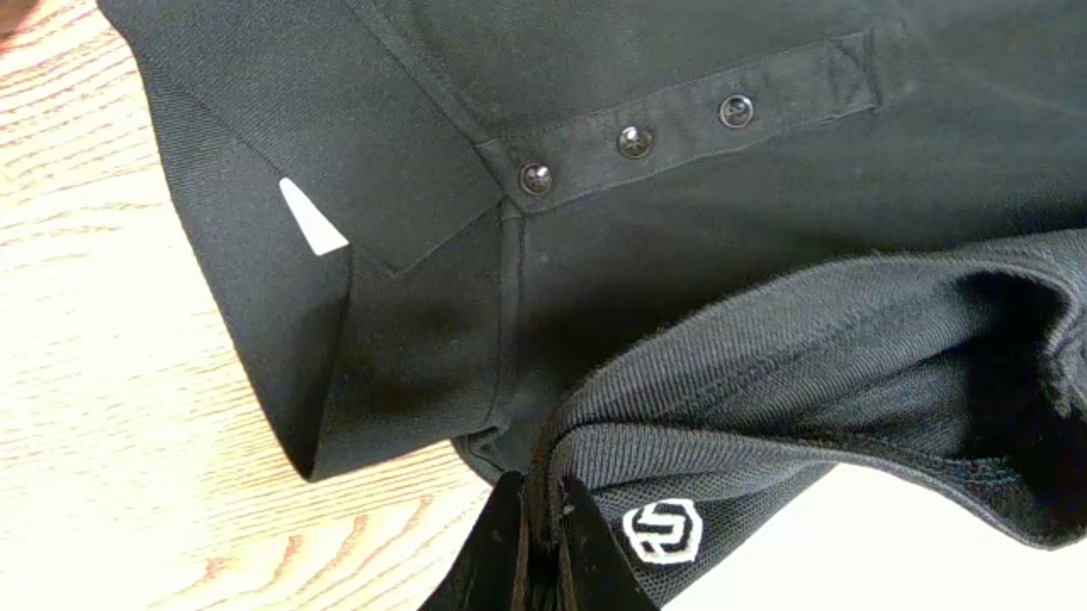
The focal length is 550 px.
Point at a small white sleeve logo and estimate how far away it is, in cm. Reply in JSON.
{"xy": [323, 236], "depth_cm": 20.4}
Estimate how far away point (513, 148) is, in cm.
19.9
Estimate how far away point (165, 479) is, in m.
0.232
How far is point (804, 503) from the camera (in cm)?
25.7
